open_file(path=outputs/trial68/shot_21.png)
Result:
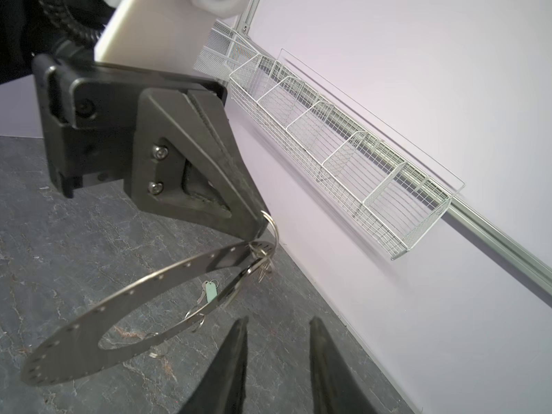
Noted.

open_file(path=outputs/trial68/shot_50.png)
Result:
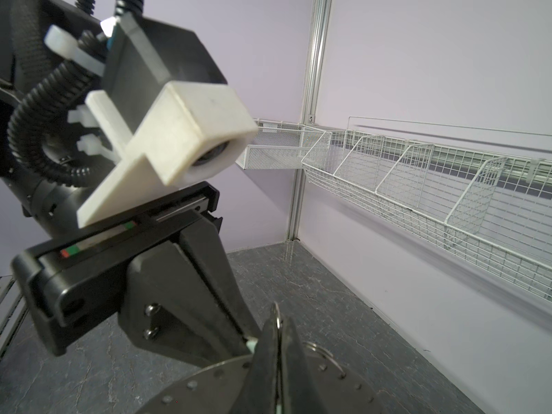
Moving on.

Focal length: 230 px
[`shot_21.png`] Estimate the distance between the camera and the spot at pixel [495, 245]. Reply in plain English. Looking through the camera, the spot at pixel [495, 245] is about 16.5 inches away.
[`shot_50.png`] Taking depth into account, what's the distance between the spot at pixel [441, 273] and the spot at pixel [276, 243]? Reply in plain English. In the real scene, the spot at pixel [441, 273] and the spot at pixel [276, 243] are separated by 20.9 inches, point to point.
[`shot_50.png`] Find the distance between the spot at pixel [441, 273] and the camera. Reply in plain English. In camera coordinates, the spot at pixel [441, 273] has a depth of 18.7 inches.
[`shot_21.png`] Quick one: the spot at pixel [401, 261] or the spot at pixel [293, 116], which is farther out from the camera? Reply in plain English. Between the spot at pixel [293, 116] and the spot at pixel [401, 261], the greater distance from the camera belongs to the spot at pixel [293, 116].
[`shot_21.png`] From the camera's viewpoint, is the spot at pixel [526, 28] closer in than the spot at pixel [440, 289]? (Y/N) Y
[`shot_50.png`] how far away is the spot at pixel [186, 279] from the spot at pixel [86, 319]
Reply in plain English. The distance of the spot at pixel [86, 319] from the spot at pixel [186, 279] is about 1.7 inches.
